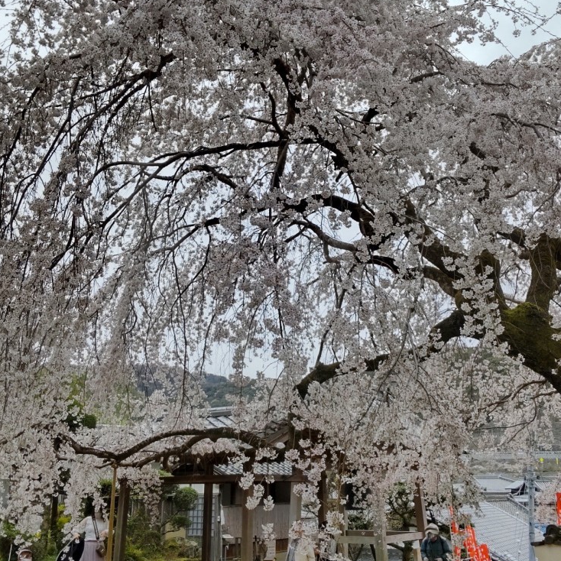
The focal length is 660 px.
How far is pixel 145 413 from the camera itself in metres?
10.2

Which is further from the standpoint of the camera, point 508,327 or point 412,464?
point 412,464

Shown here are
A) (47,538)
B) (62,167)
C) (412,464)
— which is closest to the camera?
(62,167)

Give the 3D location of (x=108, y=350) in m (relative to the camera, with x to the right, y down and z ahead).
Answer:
(-1.64, 0.67, 6.41)

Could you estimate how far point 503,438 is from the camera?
29.0ft

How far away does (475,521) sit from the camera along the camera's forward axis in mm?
22203

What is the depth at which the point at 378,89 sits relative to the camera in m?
4.19

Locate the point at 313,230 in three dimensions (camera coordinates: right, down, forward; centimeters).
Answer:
(29, -43, 570)

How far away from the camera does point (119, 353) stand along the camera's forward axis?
6.16 m

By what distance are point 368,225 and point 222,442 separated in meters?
4.86

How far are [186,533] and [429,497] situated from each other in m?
7.38

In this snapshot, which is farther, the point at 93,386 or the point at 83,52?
the point at 93,386

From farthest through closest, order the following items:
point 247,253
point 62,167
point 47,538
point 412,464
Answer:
point 47,538, point 412,464, point 247,253, point 62,167

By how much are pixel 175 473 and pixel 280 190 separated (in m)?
7.47

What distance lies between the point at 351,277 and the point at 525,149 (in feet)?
5.02

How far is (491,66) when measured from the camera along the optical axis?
5.33 metres

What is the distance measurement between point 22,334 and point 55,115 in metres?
1.48

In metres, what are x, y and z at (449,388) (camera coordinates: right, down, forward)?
(2.01, 1.28, 7.75)

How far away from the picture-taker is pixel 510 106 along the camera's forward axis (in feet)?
14.5

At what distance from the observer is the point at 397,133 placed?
430 cm

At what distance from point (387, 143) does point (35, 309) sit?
259 cm

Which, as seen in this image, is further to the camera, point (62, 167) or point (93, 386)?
point (93, 386)

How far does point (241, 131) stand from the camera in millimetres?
6212
